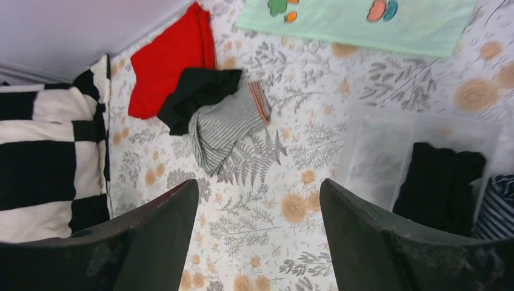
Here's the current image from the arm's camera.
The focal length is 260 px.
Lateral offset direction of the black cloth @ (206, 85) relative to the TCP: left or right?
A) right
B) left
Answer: B
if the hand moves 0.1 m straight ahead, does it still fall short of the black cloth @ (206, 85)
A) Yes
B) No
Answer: A
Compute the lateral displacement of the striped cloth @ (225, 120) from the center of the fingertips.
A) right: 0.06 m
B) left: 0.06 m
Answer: B
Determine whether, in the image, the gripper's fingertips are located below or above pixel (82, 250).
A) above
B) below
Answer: A
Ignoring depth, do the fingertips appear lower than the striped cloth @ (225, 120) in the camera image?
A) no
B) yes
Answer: B
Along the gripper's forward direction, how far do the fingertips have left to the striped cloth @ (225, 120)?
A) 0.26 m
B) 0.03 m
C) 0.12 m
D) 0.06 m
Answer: A
